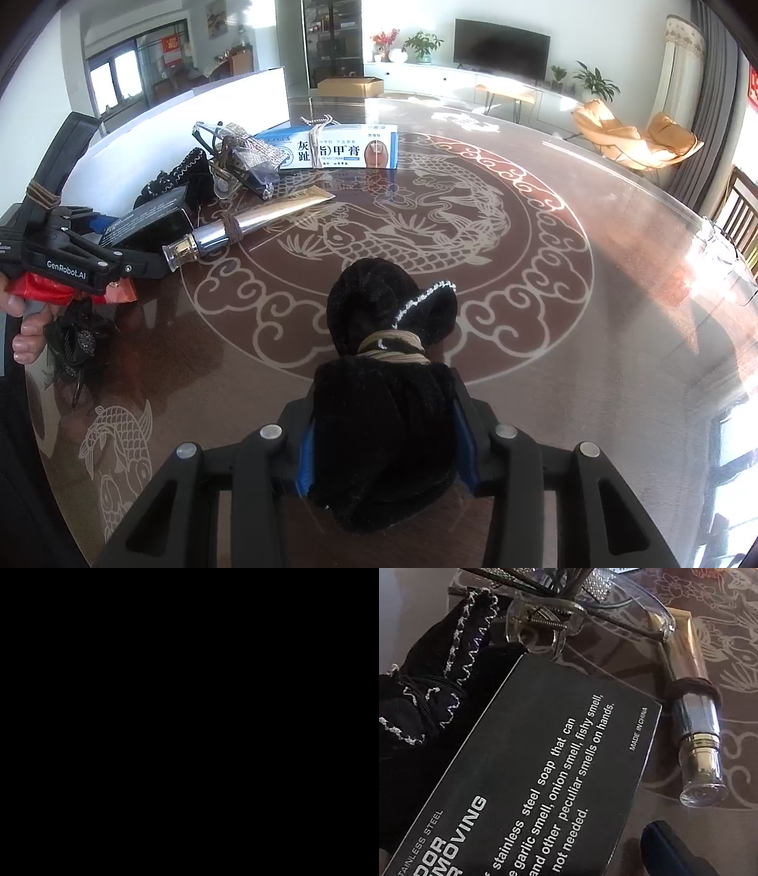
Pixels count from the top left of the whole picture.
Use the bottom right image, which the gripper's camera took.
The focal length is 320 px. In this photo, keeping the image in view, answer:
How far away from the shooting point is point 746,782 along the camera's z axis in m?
0.143

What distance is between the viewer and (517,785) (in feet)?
0.310

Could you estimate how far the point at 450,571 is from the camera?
0.214 meters

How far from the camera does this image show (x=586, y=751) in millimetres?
103

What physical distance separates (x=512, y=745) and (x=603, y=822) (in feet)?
0.125

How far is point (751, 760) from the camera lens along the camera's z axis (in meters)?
0.151

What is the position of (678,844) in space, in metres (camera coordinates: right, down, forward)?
(0.037, 0.038, 0.094)

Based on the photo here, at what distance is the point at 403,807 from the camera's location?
9.0 centimetres

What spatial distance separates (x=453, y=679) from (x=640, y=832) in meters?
0.096

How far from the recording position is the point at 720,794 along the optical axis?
12.0cm

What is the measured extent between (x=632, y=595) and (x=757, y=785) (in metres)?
0.117

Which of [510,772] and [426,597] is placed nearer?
[510,772]

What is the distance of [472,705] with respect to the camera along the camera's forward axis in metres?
0.113

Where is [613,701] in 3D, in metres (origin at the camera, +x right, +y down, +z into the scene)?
(0.017, -0.007, 0.115)

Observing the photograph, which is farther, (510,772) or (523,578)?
(523,578)

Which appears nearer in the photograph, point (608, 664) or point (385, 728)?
point (385, 728)

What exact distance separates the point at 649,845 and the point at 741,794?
67 millimetres

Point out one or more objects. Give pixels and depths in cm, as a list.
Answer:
- black soap box [524, 818]: 8.9 cm
